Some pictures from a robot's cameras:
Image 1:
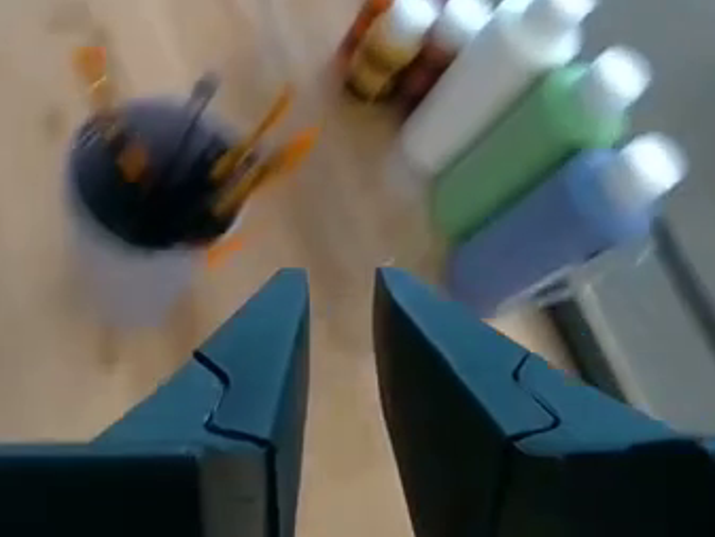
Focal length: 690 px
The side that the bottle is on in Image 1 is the right.
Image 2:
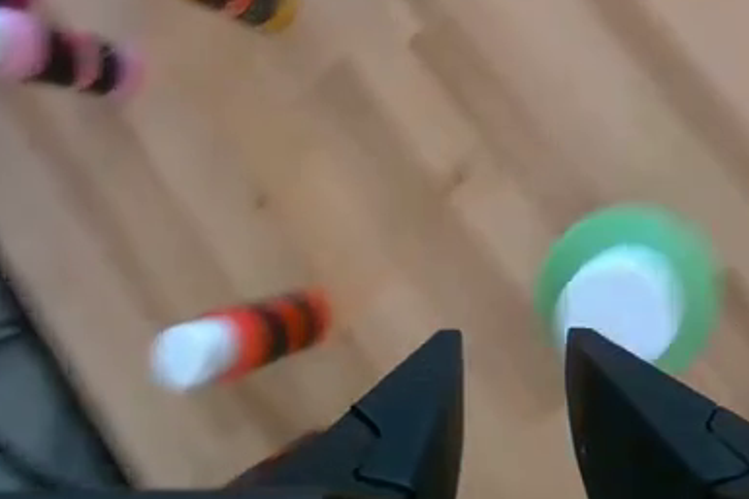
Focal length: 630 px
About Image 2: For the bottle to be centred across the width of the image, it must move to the right.
